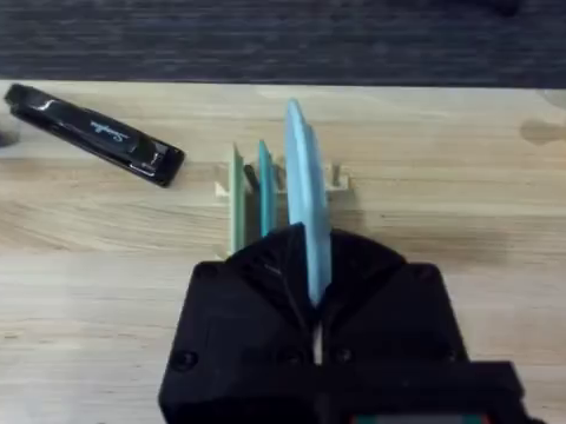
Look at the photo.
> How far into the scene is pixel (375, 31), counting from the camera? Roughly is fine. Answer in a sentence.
It's 140 centimetres away.
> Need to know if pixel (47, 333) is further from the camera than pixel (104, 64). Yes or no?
No.
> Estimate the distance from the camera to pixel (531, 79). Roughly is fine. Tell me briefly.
Somewhere near 131 centimetres.
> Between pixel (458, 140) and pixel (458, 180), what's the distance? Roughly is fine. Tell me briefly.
About 4 centimetres, straight-line.
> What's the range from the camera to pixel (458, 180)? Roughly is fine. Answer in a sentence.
Its depth is about 41 centimetres.
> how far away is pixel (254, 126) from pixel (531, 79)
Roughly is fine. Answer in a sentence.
They're about 124 centimetres apart.
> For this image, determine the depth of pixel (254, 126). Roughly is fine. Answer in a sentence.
That's 44 centimetres.
